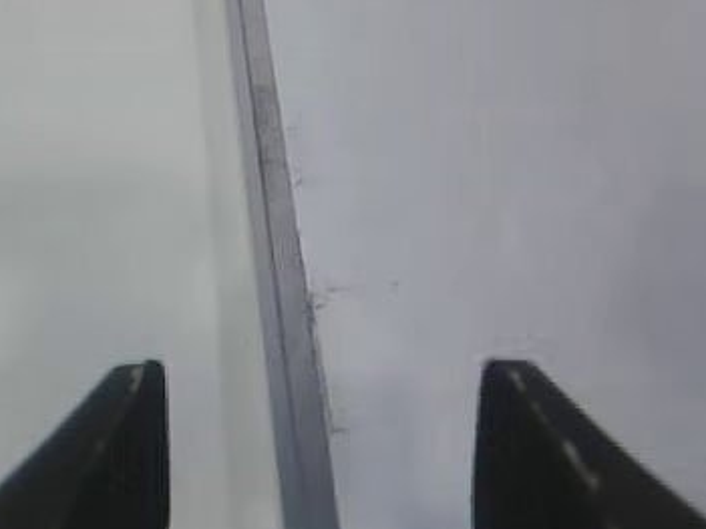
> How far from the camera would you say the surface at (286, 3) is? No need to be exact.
Roughly 17 inches from the viewpoint.
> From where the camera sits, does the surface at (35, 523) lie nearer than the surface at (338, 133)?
yes
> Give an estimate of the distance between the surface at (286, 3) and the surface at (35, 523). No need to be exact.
Around 15 inches.
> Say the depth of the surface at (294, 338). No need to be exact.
Its depth is about 14 inches.
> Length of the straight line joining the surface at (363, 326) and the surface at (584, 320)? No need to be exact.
roughly 3 inches
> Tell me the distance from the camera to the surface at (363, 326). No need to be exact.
The surface at (363, 326) sits about 14 inches away.
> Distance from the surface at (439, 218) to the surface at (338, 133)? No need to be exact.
2 inches
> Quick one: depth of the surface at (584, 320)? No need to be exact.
Close to 14 inches.
